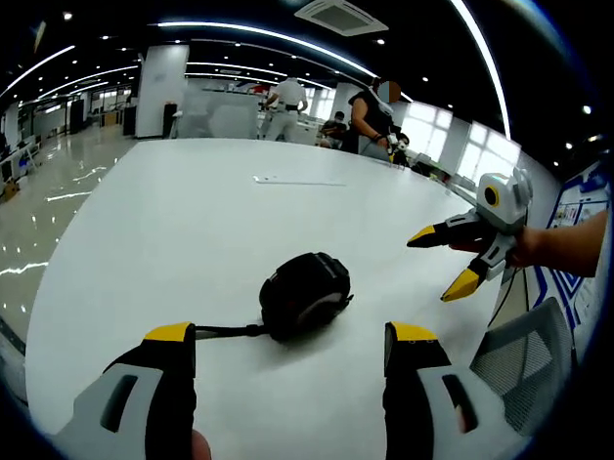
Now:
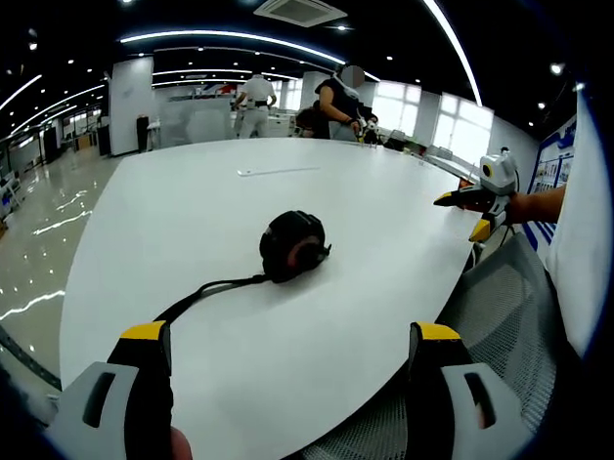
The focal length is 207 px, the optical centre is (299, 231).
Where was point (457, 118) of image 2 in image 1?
[484, 149]
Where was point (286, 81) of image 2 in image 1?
[319, 89]
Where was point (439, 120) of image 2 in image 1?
[466, 149]
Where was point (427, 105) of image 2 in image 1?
[456, 132]
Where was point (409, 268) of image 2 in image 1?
[434, 326]
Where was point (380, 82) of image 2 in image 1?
[413, 103]
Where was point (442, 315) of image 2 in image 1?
hidden
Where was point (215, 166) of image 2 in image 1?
[231, 167]
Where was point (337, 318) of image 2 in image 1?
[345, 392]
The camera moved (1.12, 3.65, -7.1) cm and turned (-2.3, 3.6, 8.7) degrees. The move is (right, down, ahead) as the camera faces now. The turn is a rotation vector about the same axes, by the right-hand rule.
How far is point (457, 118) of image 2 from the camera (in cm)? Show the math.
In image 1: (484, 149)
Lens distortion: too large to triangulate
Depth by eye ≈ 359.2 cm
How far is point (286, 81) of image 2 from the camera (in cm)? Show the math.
In image 1: (319, 89)
Lens distortion: too large to triangulate
Depth by eye ≈ 556.6 cm
